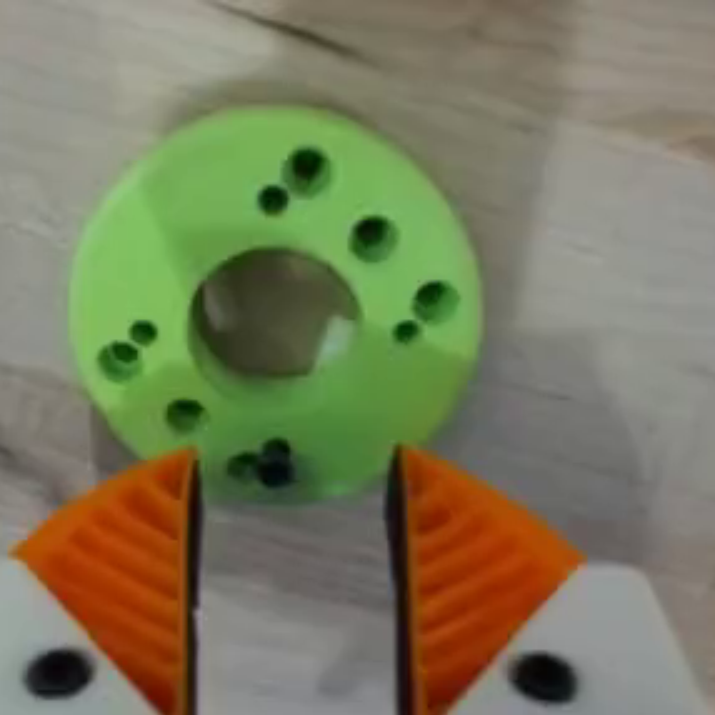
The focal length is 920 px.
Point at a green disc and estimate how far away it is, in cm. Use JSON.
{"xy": [271, 178], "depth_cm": 18.1}
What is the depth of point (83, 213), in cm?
20.6
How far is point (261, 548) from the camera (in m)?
0.25
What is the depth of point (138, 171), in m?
0.18
